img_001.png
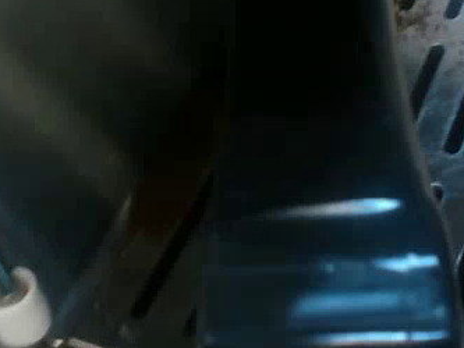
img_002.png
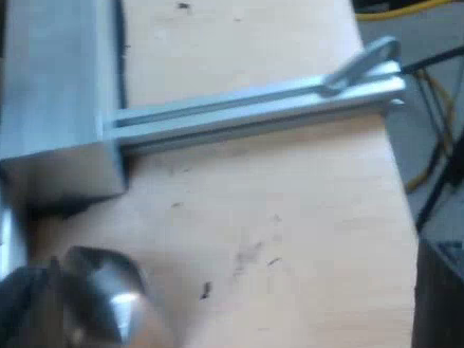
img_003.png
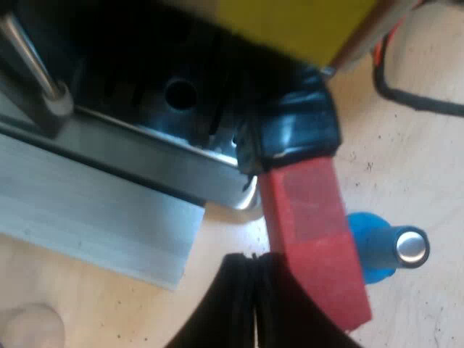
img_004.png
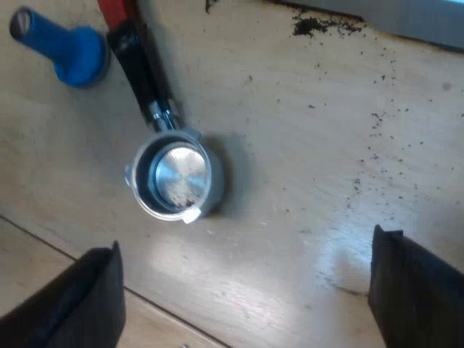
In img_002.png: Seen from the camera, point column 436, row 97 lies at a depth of 1521 mm.
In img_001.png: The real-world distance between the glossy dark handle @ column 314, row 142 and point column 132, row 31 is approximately 143 mm.
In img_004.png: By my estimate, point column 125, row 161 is 361 mm from the camera.
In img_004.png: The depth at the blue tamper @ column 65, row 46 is 355 mm.
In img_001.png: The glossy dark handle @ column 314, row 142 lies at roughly 94 mm from the camera.
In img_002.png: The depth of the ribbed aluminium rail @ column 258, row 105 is 537 mm.
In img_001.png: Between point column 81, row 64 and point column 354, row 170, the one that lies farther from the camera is point column 81, row 64.
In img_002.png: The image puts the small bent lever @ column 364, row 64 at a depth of 536 mm.
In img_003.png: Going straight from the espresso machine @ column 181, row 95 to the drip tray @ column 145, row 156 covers 42 mm.
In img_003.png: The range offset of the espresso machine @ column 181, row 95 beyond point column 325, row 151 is 144 mm.
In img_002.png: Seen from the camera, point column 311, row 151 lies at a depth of 546 mm.
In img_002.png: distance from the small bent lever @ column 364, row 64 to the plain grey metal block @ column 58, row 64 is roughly 248 mm
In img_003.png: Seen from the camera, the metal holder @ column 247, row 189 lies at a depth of 262 mm.
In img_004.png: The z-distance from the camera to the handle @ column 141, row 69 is 335 mm.
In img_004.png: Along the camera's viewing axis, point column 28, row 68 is 414 mm out.
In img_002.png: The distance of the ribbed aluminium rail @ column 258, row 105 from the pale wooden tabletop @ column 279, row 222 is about 100 mm.
